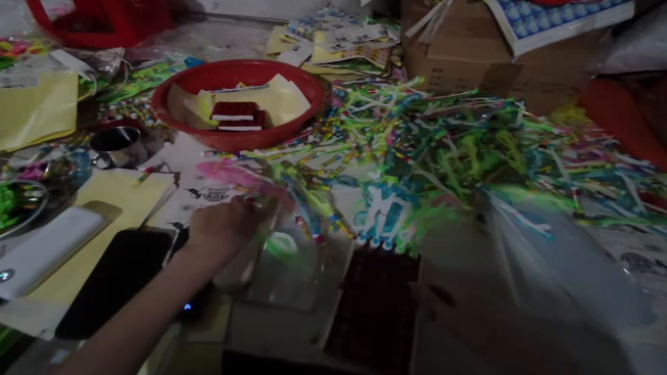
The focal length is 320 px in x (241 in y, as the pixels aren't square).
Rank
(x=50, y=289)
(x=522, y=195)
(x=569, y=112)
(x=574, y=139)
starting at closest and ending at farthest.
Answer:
1. (x=50, y=289)
2. (x=522, y=195)
3. (x=574, y=139)
4. (x=569, y=112)

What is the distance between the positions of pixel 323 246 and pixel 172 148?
0.398 meters

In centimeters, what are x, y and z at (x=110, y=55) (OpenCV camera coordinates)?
(-63.8, -48.1, 76.3)

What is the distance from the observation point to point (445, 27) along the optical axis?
599 mm

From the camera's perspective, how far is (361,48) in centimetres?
74.3

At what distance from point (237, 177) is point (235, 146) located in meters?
0.124

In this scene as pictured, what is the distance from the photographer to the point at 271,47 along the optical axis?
88.5 cm

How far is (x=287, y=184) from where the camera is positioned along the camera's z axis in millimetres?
552

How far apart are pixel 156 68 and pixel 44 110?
311 millimetres

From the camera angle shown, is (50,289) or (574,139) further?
(574,139)

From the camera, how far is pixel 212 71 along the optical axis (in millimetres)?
664

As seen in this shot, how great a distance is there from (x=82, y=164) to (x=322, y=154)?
0.470m

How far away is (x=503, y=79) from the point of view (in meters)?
0.689

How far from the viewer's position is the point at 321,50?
0.766 meters

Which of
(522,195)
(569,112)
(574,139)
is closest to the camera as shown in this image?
(522,195)

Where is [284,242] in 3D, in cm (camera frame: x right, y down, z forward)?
(-7.7, 10.5, 52.8)

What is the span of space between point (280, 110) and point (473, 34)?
0.465 meters

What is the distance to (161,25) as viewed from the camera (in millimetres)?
889

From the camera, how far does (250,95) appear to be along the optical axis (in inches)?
27.52

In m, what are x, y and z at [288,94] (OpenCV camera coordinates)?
(-0.107, -0.288, 0.712)

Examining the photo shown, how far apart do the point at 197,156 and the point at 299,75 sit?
1.037 ft

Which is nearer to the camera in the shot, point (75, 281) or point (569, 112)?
point (75, 281)
